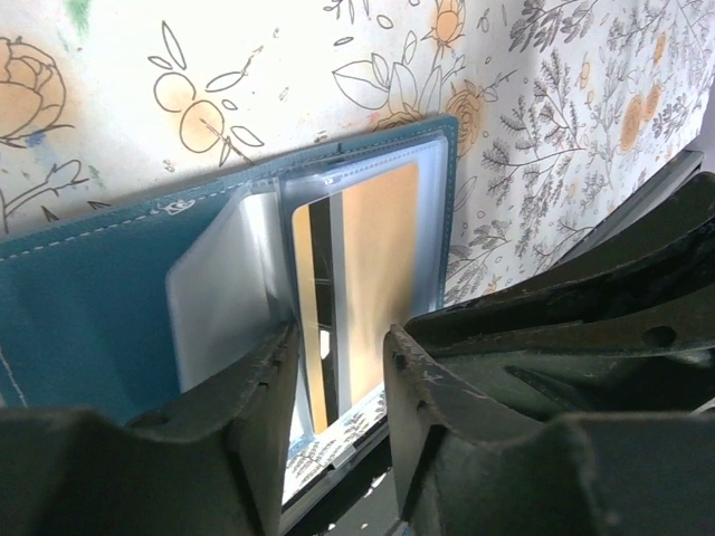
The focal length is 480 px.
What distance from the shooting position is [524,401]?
0.171m

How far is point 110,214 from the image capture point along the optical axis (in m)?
0.103

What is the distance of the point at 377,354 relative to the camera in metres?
0.177

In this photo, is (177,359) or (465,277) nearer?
(177,359)

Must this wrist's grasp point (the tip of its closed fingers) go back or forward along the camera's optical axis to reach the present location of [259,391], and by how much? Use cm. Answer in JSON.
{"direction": "back", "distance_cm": 5.9}

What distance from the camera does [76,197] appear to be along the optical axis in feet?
0.327

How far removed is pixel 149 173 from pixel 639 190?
1.394 feet

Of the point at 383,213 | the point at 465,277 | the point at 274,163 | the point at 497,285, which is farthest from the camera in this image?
the point at 497,285

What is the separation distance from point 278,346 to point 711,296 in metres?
0.125

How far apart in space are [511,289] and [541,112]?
111 millimetres

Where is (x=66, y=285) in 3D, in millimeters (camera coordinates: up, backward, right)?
(-4, -99, -62)

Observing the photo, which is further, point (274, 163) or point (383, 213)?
point (383, 213)

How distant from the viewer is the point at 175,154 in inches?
4.45

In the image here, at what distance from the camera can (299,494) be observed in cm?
19.3

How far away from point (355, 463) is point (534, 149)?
7.05 inches

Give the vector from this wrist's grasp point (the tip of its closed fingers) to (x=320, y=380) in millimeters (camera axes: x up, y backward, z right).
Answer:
(-16, -7, -6)

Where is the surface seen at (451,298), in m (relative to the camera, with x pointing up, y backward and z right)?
(-0.015, -0.229, 0.045)

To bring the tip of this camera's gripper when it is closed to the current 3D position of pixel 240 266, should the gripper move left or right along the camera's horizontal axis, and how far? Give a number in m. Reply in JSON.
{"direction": "left", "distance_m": 0.026}

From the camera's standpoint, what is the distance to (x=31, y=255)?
93mm

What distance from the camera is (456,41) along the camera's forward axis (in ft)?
0.585

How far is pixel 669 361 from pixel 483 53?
0.131 meters

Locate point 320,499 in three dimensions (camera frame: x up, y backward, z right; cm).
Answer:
(-10.2, -20.9, -1.7)

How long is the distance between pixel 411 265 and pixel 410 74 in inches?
2.60

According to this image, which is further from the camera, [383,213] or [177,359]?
[383,213]

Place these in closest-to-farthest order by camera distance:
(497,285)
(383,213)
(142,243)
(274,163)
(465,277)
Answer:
(142,243) < (274,163) < (383,213) < (465,277) < (497,285)

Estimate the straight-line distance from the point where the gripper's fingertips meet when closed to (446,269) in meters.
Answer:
0.069

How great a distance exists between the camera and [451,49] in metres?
0.177
